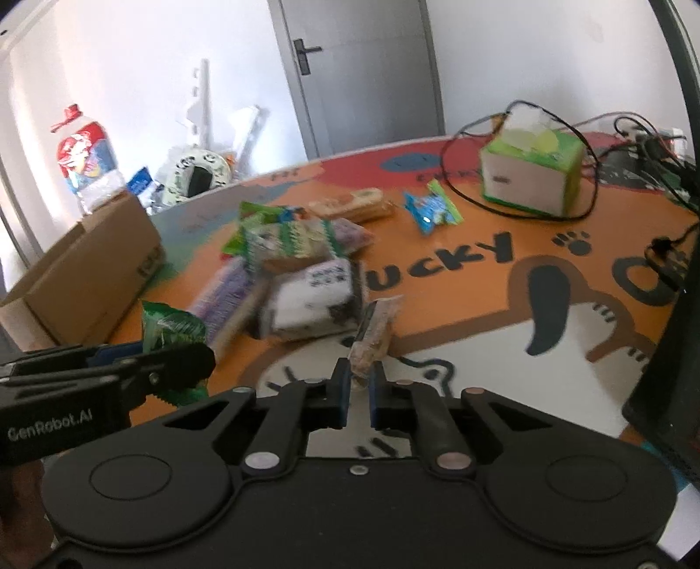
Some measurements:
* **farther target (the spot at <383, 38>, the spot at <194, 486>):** the spot at <383, 38>
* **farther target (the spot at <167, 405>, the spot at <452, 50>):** the spot at <452, 50>
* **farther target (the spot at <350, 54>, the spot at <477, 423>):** the spot at <350, 54>
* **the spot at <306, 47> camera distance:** 1.46 m
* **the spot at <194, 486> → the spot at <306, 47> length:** 2.01 m
